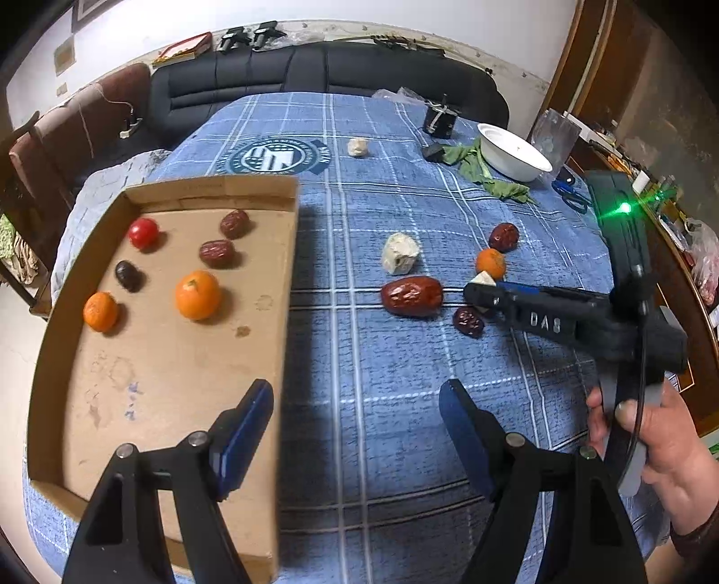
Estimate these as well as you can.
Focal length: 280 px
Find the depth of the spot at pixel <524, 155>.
The spot at pixel <524, 155> sits about 0.385 metres away.
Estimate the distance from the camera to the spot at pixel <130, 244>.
The camera is 0.202 metres from the spot at pixel <130, 244>.
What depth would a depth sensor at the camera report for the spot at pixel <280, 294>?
0.202 metres, roughly.
